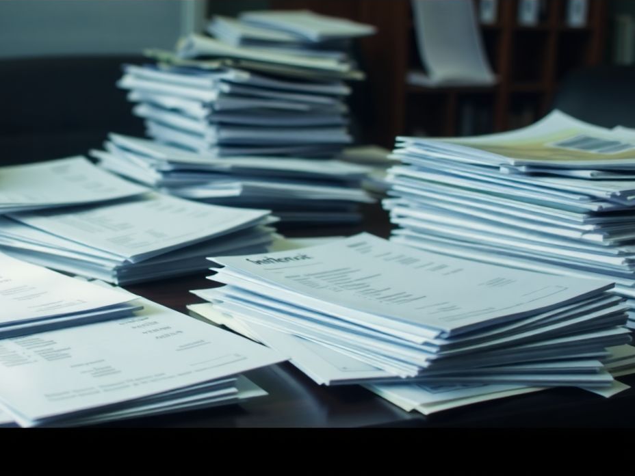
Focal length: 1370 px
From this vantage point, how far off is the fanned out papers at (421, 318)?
Approximately 88.6 cm
